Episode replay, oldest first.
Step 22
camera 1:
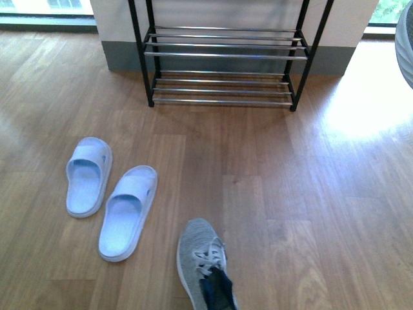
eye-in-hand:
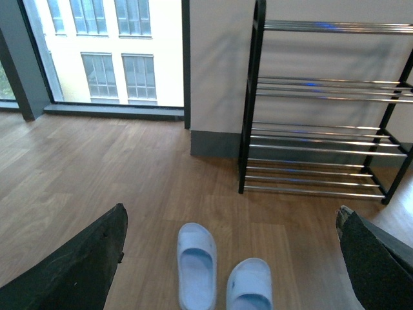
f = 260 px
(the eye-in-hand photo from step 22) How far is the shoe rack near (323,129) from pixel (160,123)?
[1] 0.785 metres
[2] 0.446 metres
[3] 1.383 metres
[1] 0.785 metres
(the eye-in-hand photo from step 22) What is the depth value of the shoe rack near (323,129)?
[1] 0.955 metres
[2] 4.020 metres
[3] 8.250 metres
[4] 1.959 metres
[1] 0.955 metres
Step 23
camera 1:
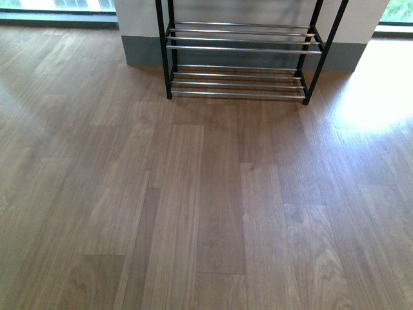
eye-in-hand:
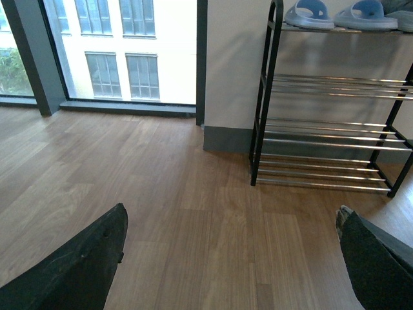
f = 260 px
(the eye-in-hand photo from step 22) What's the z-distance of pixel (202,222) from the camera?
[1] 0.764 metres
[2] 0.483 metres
[1] 0.764 metres
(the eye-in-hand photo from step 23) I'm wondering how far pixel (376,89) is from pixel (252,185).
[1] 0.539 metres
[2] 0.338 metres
[1] 0.539 metres
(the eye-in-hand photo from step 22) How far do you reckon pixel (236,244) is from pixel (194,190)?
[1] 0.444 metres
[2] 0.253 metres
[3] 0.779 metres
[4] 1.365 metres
[2] 0.253 metres
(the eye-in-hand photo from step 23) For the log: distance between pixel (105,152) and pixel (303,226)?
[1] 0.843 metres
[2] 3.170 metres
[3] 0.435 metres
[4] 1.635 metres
[1] 0.843 metres
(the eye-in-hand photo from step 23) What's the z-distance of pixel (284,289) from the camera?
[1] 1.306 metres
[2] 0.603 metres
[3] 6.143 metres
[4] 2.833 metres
[2] 0.603 metres
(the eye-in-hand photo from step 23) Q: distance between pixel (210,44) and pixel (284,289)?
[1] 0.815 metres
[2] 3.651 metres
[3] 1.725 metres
[1] 0.815 metres
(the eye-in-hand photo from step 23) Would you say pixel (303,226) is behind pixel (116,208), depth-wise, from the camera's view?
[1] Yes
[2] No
[1] Yes
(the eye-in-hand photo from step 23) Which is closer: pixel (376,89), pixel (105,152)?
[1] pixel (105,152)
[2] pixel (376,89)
[2] pixel (376,89)
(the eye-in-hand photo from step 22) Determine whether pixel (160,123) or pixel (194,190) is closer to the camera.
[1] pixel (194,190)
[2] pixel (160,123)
[1] pixel (194,190)
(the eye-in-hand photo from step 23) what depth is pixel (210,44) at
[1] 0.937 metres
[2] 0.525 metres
[1] 0.937 metres
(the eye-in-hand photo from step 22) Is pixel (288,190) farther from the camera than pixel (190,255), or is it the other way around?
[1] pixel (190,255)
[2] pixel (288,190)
[2] pixel (288,190)
